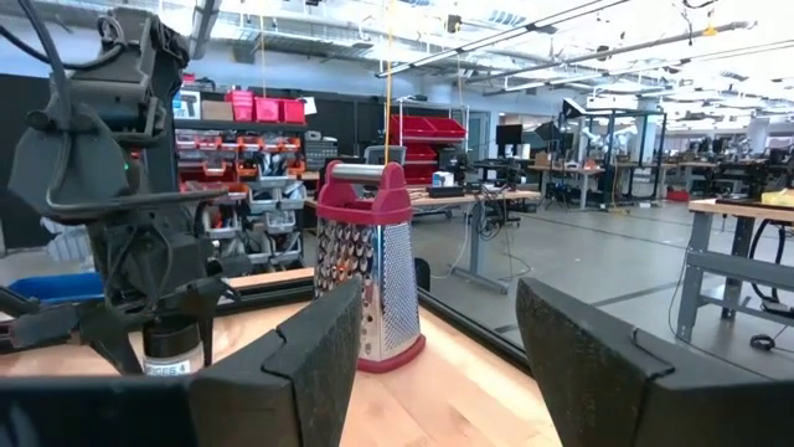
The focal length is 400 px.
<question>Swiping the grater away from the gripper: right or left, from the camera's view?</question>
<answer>left</answer>
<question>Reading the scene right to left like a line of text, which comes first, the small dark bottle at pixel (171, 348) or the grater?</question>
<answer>the grater</answer>
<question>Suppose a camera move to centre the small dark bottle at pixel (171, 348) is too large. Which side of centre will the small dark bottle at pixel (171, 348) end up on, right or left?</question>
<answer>right</answer>
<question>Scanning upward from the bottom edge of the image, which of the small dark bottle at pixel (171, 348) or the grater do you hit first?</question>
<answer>the small dark bottle</answer>
